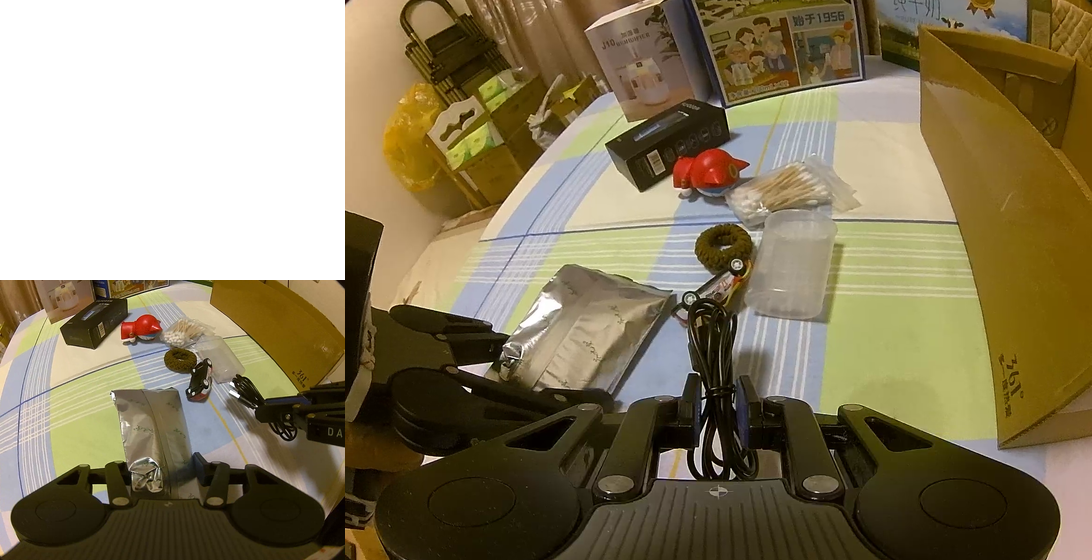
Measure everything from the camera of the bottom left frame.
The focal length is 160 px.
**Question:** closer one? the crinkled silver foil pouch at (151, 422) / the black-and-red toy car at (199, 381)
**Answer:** the crinkled silver foil pouch

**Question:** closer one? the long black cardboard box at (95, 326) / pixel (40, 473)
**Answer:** pixel (40, 473)

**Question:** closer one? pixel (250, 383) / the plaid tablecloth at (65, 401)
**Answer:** pixel (250, 383)

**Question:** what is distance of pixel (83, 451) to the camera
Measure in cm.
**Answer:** 17.0 cm

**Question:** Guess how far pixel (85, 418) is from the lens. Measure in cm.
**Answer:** 19.0 cm

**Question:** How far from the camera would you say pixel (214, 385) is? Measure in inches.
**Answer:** 8.8 in

